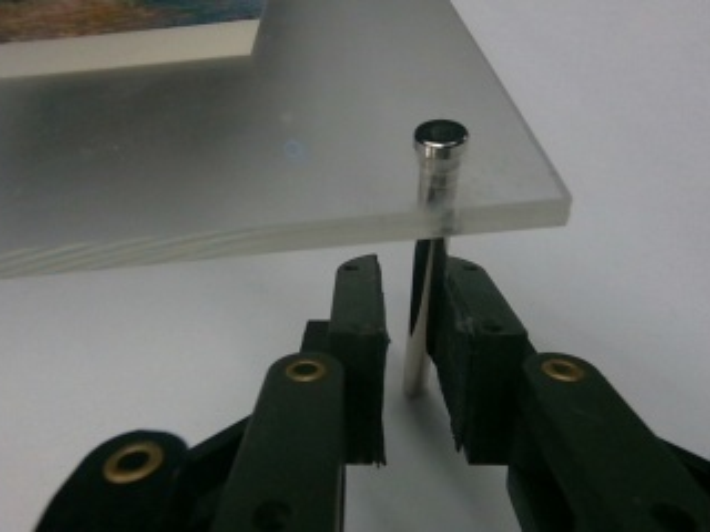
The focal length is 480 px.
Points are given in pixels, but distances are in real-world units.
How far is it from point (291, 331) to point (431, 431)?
4.5 centimetres

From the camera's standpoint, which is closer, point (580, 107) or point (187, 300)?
point (187, 300)

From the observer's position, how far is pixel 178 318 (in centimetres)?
13.7

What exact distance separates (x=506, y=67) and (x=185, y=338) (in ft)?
0.510

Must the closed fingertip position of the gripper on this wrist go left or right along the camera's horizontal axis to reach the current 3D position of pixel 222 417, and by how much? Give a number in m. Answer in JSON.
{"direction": "left", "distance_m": 0.044}

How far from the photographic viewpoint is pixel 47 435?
121 mm

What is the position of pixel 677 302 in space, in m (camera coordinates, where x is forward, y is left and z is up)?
(0.126, -0.086, -0.010)

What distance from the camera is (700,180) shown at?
0.487ft

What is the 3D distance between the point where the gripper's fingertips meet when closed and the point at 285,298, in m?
0.040

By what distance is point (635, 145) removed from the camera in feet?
0.523

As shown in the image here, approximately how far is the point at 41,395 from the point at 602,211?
0.546 ft

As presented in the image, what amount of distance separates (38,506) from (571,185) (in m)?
0.168

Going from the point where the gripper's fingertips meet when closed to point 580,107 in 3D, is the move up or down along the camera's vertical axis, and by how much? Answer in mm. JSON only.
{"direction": "up", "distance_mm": 64}

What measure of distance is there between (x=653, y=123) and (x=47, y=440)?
20.7 centimetres

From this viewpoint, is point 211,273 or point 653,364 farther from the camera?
point 211,273

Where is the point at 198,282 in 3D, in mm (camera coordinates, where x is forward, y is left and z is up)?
(143, 46, -5)

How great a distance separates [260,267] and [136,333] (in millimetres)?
39

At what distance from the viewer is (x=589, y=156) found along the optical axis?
0.158 m

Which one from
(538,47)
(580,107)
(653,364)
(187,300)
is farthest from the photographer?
(538,47)

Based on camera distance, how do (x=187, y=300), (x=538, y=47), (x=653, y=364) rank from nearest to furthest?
(x=653, y=364), (x=187, y=300), (x=538, y=47)

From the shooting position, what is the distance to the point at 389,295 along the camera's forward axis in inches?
5.10

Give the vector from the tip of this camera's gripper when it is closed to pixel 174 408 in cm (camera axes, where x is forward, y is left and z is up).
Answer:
(1.0, 5.7, -3.0)

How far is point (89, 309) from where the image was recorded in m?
0.141

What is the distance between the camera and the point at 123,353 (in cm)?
13.2

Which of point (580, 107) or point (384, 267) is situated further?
point (580, 107)

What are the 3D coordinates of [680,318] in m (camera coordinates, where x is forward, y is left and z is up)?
(0.123, -0.085, -0.014)

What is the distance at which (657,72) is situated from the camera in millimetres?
180
